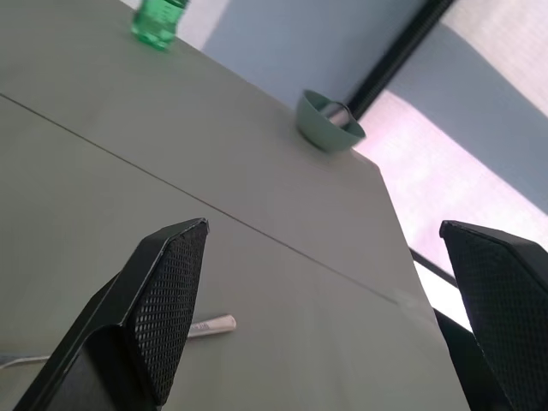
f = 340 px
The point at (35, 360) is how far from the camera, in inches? around 6.1 in
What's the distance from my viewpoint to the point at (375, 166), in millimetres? around 851 mm
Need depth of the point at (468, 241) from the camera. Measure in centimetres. around 8.8 cm
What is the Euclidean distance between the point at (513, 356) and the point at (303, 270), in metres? around 0.262 m
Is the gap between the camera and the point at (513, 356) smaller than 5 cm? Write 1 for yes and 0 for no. 0
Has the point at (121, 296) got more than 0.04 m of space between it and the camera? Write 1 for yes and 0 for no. 1
